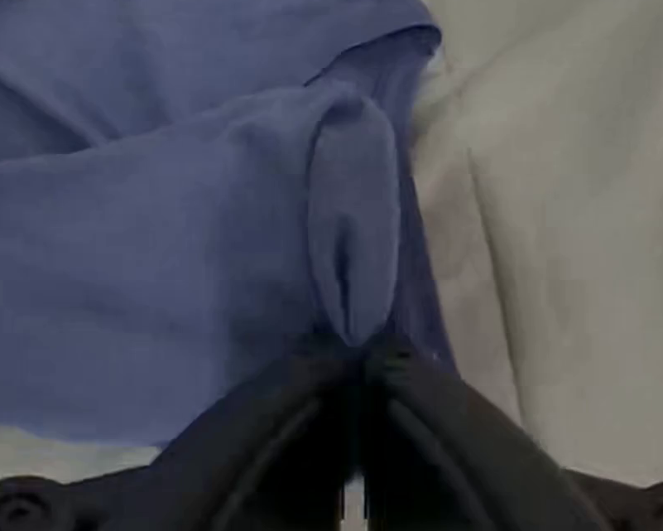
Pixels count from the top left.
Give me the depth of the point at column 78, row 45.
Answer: The depth is 212 mm.
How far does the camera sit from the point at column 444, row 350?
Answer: It's about 159 mm away.
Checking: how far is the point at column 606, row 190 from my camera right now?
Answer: The depth is 164 mm.
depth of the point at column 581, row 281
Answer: 157 mm.
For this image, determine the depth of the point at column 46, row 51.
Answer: About 211 mm.
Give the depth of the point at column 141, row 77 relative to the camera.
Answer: 198 mm from the camera.
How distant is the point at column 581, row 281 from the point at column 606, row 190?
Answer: The distance is about 39 mm.
